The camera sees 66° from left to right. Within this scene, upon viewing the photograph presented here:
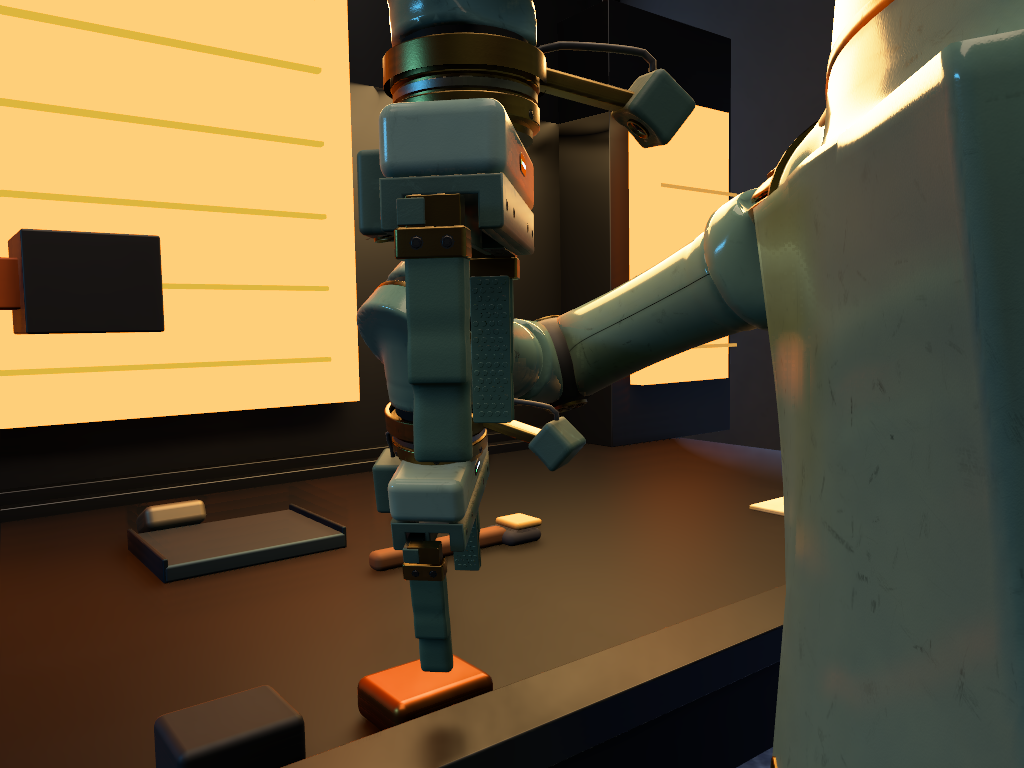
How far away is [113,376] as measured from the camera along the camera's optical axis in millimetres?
1266

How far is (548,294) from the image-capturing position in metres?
1.887

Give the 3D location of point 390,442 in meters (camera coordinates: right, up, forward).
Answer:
(-0.083, -0.040, 0.538)

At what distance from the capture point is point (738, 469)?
150.5 centimetres

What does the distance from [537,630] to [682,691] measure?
0.596 feet

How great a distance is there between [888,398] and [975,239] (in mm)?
77

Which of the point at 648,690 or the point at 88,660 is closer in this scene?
the point at 648,690

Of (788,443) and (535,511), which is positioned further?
(535,511)

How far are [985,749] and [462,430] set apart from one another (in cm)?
18.0

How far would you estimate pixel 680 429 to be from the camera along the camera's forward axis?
1943 millimetres

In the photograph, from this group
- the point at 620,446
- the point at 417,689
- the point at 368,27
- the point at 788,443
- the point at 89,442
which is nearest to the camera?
the point at 788,443

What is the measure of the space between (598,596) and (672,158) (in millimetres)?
1276

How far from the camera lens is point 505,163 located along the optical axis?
29.1 centimetres

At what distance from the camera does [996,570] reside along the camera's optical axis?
0.196 m

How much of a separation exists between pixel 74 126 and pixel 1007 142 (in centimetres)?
134.1

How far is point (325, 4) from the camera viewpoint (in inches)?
57.17

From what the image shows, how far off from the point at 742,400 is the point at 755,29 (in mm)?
1478

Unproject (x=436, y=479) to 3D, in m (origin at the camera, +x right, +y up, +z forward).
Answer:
(-0.047, -0.059, 0.488)

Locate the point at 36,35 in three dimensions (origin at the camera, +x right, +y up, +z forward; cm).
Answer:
(-70.9, 51.9, 118.0)

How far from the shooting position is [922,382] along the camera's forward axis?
0.228 m

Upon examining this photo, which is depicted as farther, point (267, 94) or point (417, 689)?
point (267, 94)

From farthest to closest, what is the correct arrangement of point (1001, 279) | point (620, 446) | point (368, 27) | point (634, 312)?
1. point (620, 446)
2. point (368, 27)
3. point (634, 312)
4. point (1001, 279)

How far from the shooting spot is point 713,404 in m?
2.016
